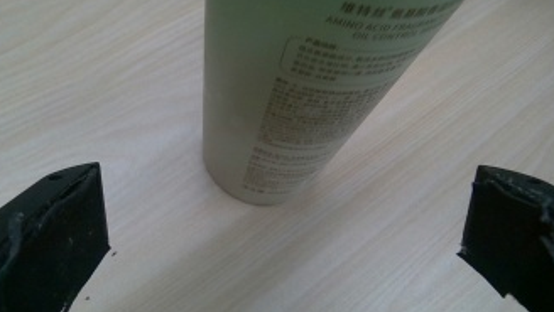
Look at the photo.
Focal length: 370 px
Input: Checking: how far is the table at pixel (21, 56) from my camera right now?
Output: 24.2 cm
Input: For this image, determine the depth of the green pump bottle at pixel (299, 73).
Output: 10.9 cm
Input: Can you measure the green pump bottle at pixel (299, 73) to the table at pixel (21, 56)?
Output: 23.2 cm
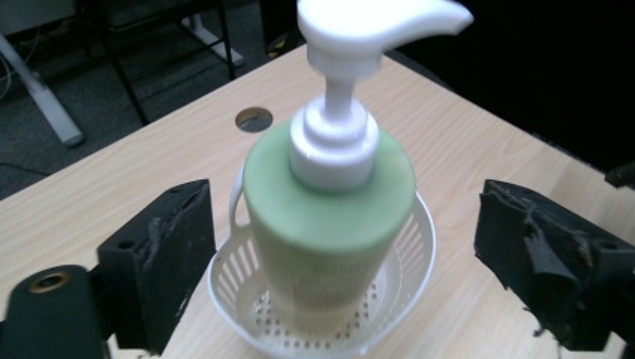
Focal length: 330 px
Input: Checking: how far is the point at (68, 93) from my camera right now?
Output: 137.0 cm
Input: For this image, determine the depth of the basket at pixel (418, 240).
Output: 24.1 cm
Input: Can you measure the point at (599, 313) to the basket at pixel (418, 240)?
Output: 18.0 cm
